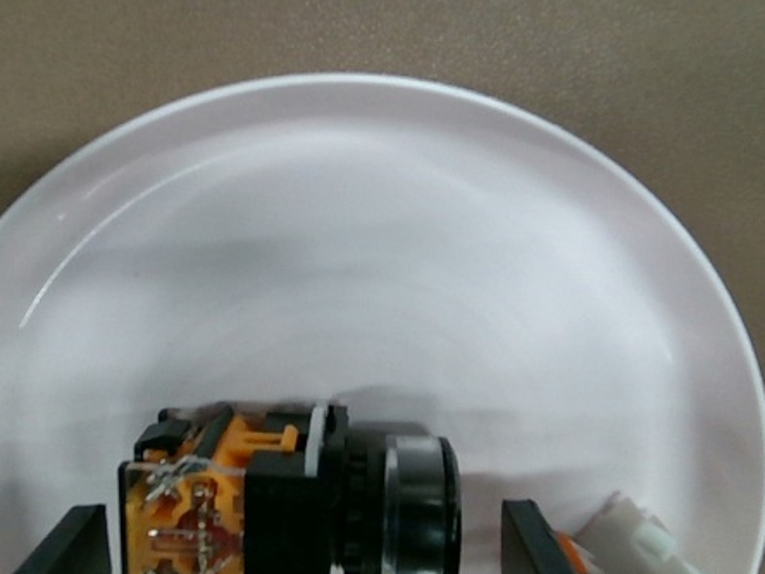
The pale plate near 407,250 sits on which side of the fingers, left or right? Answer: right
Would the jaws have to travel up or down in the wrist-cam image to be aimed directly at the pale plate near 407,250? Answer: up
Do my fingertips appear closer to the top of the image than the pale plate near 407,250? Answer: no
